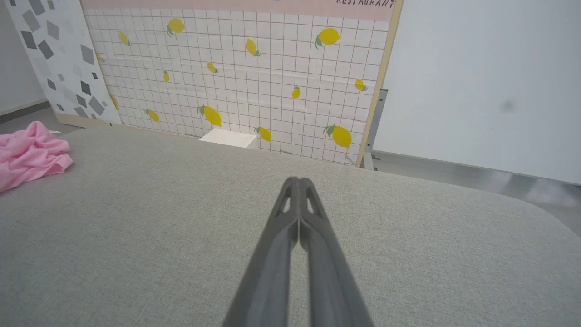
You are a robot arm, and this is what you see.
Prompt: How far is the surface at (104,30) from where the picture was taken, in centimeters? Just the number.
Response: 92.0

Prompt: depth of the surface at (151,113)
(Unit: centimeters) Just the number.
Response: 109.0

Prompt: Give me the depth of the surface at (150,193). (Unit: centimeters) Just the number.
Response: 32.7

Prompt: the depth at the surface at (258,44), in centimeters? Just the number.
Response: 80.7

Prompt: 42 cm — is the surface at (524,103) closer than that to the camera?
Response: Nope

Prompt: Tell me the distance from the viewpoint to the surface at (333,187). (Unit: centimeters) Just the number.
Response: 36.5

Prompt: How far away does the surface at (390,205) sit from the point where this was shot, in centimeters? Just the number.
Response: 33.6

